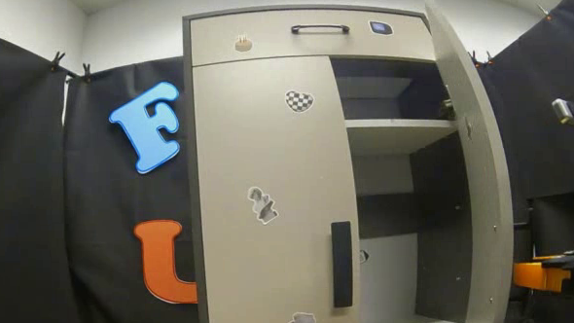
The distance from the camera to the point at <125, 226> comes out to 0.904 metres.
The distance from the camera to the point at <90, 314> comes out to 0.798 metres.
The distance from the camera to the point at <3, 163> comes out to 0.672 metres.
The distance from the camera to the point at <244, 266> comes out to 0.351 metres.
